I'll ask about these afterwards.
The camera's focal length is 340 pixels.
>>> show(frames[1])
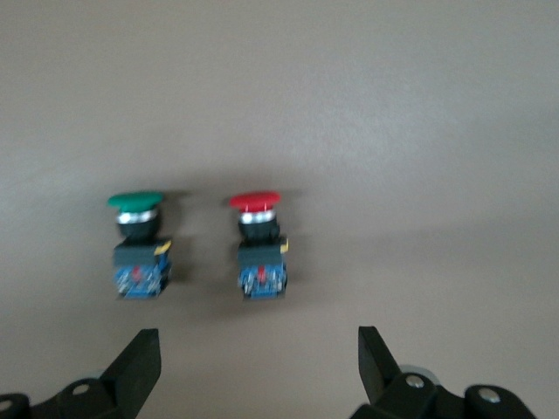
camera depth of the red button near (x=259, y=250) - 10.0 in
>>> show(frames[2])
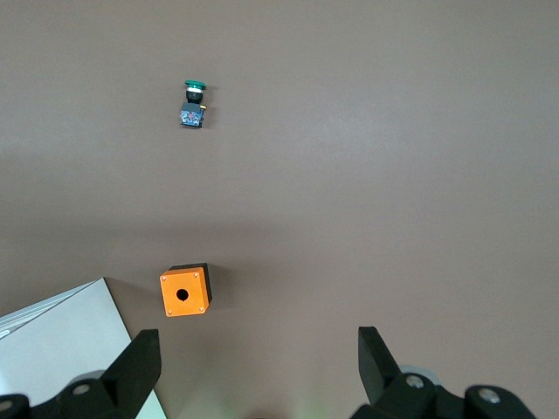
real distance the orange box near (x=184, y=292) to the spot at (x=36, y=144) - 15.9 in
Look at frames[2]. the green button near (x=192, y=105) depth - 23.6 in
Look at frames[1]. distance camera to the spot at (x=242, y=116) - 10.6 in
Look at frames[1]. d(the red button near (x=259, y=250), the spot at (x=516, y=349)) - 9.6 in
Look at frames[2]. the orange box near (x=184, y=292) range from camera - 24.5 in
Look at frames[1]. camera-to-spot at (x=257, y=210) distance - 9.9 in
